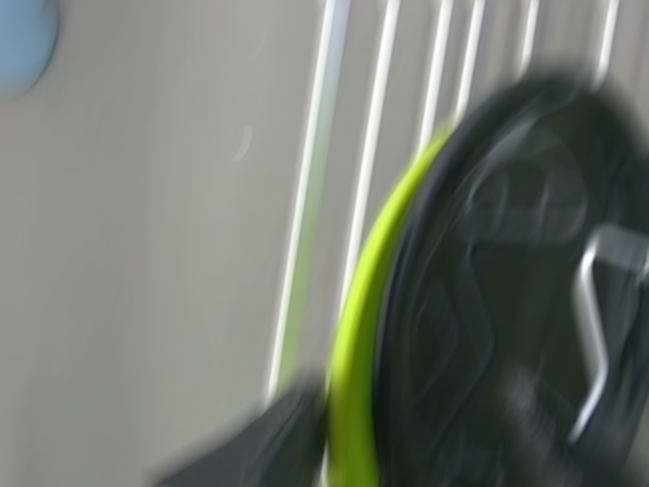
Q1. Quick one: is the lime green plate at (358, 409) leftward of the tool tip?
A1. Yep

